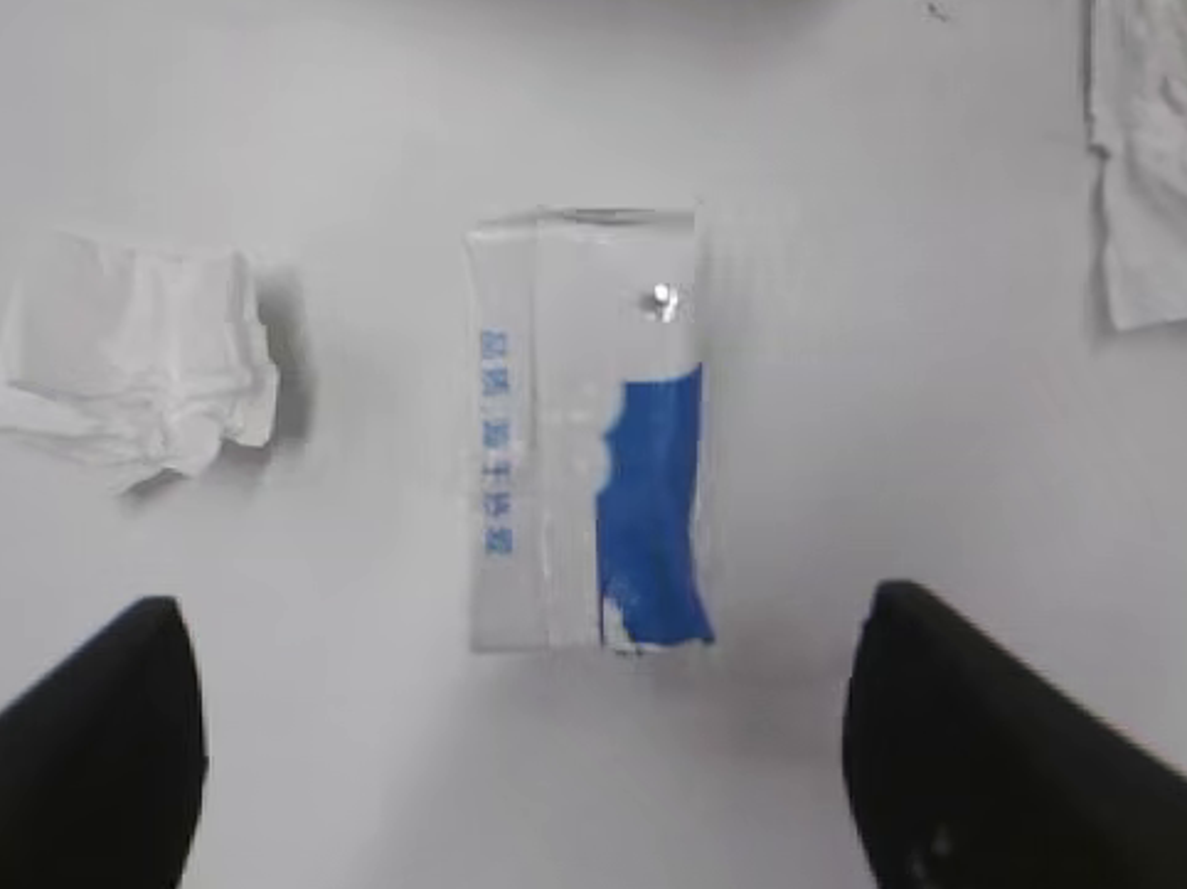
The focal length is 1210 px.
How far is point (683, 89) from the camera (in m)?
0.26
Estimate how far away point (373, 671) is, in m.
0.28
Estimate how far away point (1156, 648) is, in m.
0.27
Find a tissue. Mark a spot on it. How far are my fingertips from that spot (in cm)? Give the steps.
Where the fingertips would meet: pixel (530, 689), depth ≈ 12.1 cm
Tissue: pixel (134, 363), depth ≈ 24.8 cm
Ahead = object depth - fingertip depth = 24.8 - 12.1 = 12.7 cm
Right of the fingertips ≈ -8.2 cm
Down from the fingertips ≈ -4.0 cm
Straight-line distance = √(ahead² + right² + down²) = √(12.7² + (-8.2)² + (-4.0)²) = 15.6 cm
